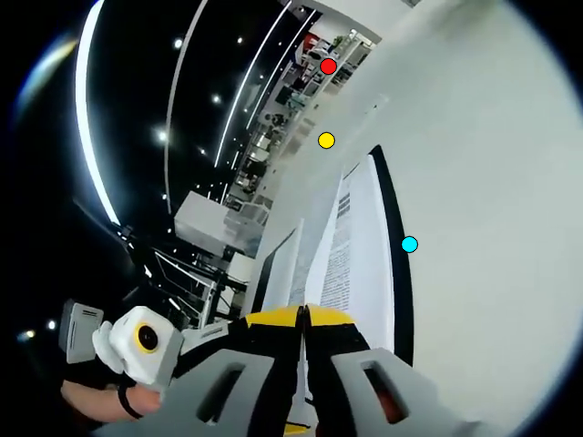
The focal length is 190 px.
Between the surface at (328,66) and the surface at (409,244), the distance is 463.7 cm.
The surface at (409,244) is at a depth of 14.0 cm.
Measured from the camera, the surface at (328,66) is 318.2 cm away.
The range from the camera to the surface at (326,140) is 55.1 cm.
